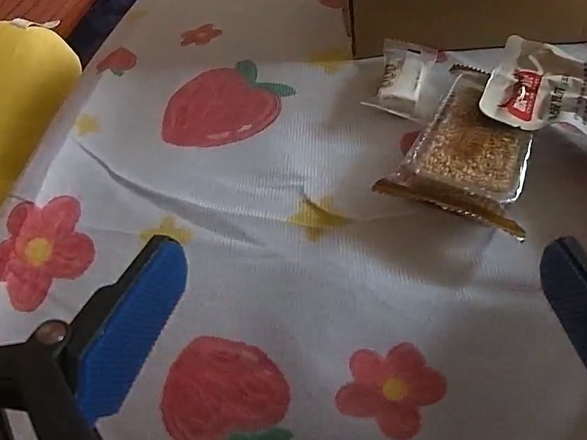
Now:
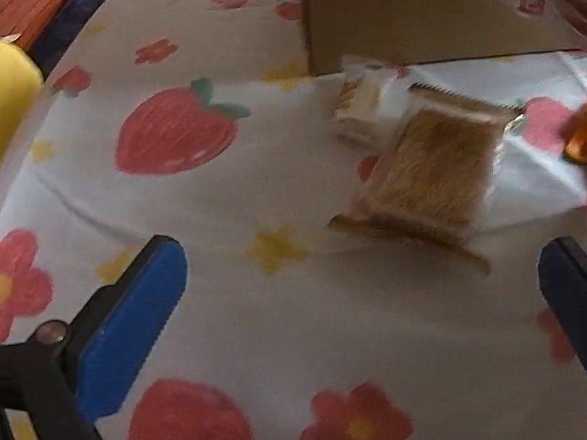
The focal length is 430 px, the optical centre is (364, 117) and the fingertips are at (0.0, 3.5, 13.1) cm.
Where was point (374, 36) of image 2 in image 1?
[414, 23]
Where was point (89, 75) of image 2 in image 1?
[134, 56]
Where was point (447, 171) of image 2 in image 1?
[485, 145]
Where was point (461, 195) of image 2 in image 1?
[499, 167]
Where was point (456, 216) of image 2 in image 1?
[493, 185]
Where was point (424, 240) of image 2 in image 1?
[463, 207]
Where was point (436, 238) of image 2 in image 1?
[474, 205]
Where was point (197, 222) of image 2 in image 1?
[241, 191]
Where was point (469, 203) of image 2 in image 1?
[506, 174]
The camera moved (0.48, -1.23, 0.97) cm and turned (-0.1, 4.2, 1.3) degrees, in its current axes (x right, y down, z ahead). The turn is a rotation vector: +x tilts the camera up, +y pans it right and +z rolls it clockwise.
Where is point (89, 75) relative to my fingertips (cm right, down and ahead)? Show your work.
In image 1: (134, 56)
Lens distortion: significant, but it mostly cancels in the depth
Without the rotation = (134, 56) rotated by (0.1, -4.2, -1.3) degrees = (90, 58)
Parallax in y = 58 − 75 = -17 px
Pixels from centre = 58 − 117 = -59 px
Depth = (focal length × move down − pixels from centre × move ahead) / parallax = (430 × (-1.23) − (-59) × 0.97) / (-17) = (-528.9 − (-57.23)) / (-17) = -471.67 / (-17) = 27.7 cm
Right of the camera ≈ -20.9 cm
Down from the camera ≈ -3.2 cm
Offset = (right, down, depth) − fingertips = (-20.9, -3.2, 27.7) − (0.0, 3.5, 13.1) = (-20.9, -6.7, 14.6) cm
Would closing now pinch that exact spot? no
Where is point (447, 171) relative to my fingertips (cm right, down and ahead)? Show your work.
In image 1: (485, 145)
Lens distortion: small
Without the rotation = (485, 145) rotated by (0.1, -4.2, -1.3) degrees = (452, 141)
Parallax in y = 141 − 171 = -30 px
Pixels from centre = 141 − 117 = 24 px
Depth = (focal length × move down − pixels from centre × move ahead) / parallax = (430 × (-1.23) − 24 × 0.97) / (-30) = (-528.9 − 23.28) / (-30) = -552.18 / (-30) = 18.4 cm
Right of the camera = (x − centre x) × depth / focal length = (447 − 364) × 18.4 / 430 = 3.6 cm
Down from the camera = (y − centre y) × depth / focal length = (171 − 117) × 18.4 / 430 = 2.3 cm
Offset = (right, down, depth) − fingertips = (3.6, 2.3, 18.4) − (0.0, 3.5, 13.1) = (3.6, -1.2, 5.3) cm
Would closing now pinch that exact spot? no
